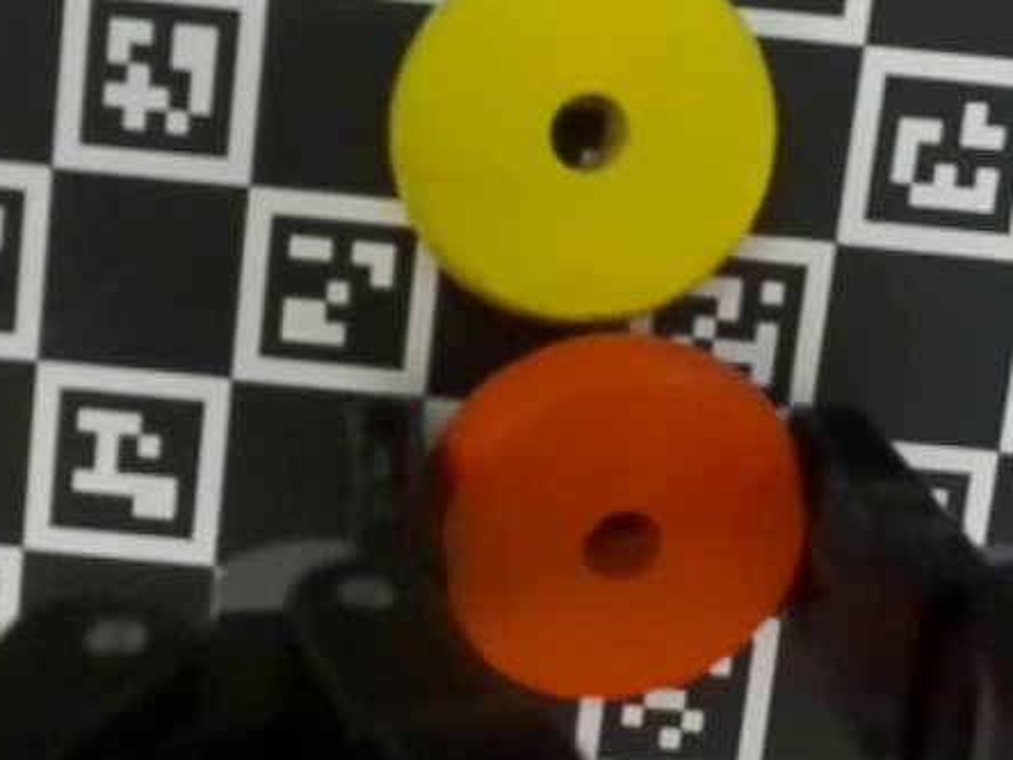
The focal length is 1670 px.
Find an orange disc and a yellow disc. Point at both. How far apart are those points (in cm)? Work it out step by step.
Orange disc: at (621, 459), depth ≈ 15.4 cm
Yellow disc: at (580, 87), depth ≈ 15.7 cm
Gap in the image plane ≈ 3.5 cm
Depth gap = 15.7 - 15.4 = 0.3 cm
Straight-line distance = sqrt(gap in the image plane^2 + depth gap^2) = sqrt(3.5^2 + 0.3^2) = 3.5 cm
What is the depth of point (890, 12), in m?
0.166
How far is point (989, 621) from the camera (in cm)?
12.3
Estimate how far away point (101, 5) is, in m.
0.166
